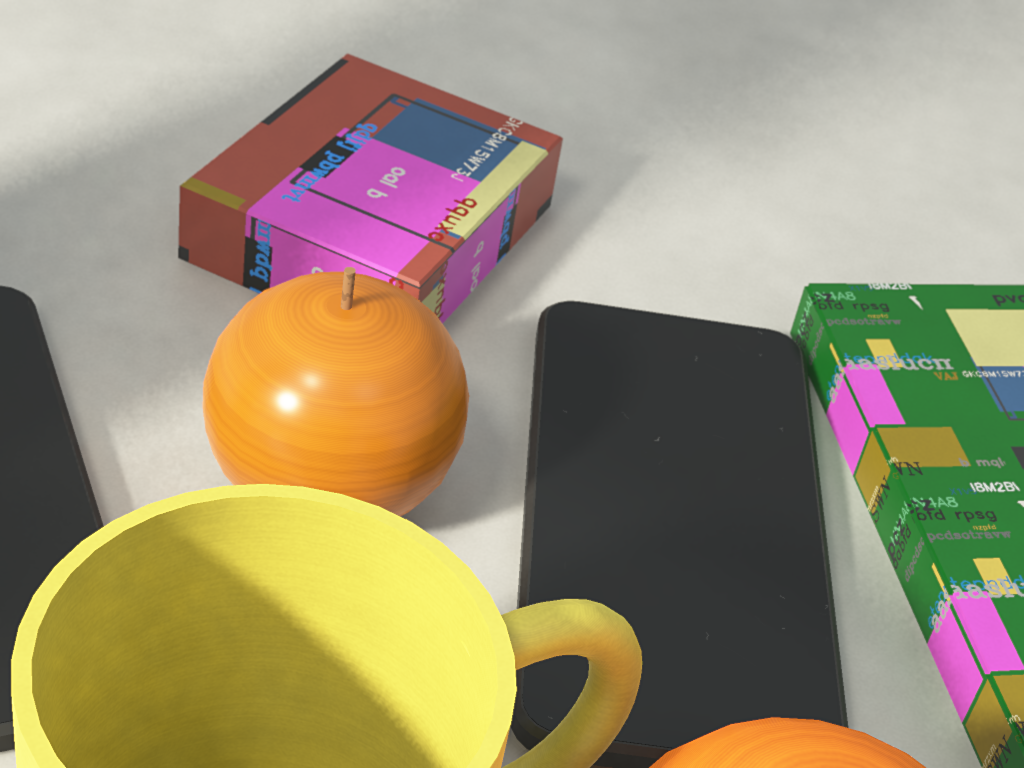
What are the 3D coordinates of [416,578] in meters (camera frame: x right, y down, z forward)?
(-0.017, 0.034, 0.309)

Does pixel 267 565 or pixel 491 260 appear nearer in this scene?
pixel 267 565

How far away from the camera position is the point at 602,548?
1.360 ft

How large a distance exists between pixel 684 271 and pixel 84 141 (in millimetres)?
181

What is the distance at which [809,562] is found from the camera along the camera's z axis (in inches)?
16.56

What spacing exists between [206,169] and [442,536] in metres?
0.128

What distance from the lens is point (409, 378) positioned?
15.24 inches

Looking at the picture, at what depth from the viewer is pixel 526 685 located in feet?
1.247

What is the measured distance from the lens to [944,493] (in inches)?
16.98

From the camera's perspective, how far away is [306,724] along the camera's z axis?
1.141 feet

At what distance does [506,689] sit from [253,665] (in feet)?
0.239

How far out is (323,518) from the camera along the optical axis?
0.311m

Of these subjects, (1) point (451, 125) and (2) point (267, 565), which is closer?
(2) point (267, 565)

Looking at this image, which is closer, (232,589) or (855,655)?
(232,589)

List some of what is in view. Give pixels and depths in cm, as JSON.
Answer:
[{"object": "phone", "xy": [678, 523], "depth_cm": 42.4}]

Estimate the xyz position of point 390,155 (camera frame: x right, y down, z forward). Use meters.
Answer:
(-0.034, -0.064, 0.495)

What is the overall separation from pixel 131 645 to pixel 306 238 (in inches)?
6.61

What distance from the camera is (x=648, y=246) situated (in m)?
0.524
